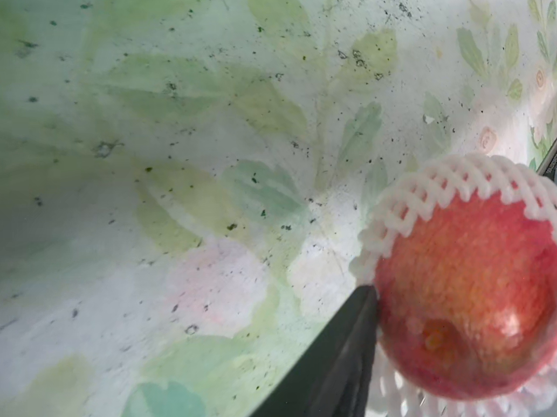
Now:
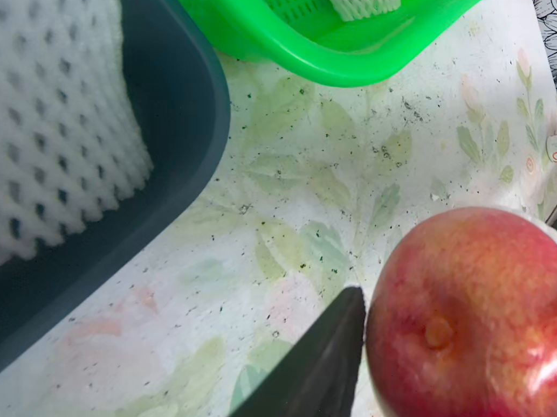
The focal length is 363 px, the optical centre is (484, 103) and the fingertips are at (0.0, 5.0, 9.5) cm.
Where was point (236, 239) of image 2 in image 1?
[94, 199]
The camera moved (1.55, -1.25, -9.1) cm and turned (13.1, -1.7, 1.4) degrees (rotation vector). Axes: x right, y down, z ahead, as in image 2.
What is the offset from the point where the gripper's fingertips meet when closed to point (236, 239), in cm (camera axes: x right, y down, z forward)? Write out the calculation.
Match in image 1: (94, 199)
Lens distortion: small
Without the rotation = (94, 199) rotated by (-13.1, 1.7, -1.4) degrees = (85, 301)
Parallax in x = 85 − 236 = -151 px
Pixels from centre = 85 − 484 = -399 px
Depth = (focal length × move right − pixels from centre × move ahead) ÷ parallax = (363 × 1.55 − (-399) × (-9.1)) ÷ (-151) = (562.65 − 3630.9) ÷ (-151) = -3068.25 ÷ (-151) = 20.3 cm
Right of the camera ≈ -13.8 cm
Down from the camera ≈ 7.2 cm
Offset = (right, down, depth) − fingertips = (-13.8, 7.2, 20.3) − (0.0, 5.0, 9.5) = (-13.8, 2.2, 10.8) cm
Is that point where the fingertips would close? no
